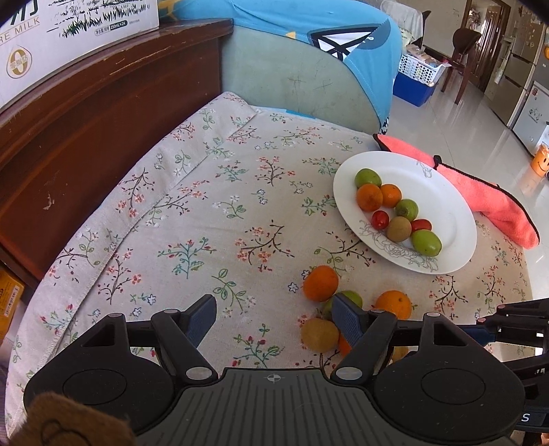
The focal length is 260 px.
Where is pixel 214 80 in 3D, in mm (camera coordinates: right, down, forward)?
(-109, -285, 393)

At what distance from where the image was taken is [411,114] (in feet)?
4.298

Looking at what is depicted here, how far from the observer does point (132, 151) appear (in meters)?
0.264

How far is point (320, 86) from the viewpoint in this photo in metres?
0.391

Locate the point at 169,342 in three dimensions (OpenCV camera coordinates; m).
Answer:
(-0.035, 0.034, 0.074)

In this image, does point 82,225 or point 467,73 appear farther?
point 467,73

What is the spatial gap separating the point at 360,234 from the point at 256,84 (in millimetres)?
355

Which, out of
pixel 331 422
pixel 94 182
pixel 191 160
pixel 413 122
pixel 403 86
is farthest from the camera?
pixel 403 86

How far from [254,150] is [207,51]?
0.651 ft

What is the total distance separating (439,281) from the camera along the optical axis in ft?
0.766

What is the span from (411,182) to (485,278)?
17.2 centimetres

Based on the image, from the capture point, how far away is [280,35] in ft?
1.099

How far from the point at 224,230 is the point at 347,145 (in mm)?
258

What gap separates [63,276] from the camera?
7.15 inches

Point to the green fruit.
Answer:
[351,296]

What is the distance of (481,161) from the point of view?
1.112m

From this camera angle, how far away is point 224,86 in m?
0.440

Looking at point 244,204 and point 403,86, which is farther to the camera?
point 403,86
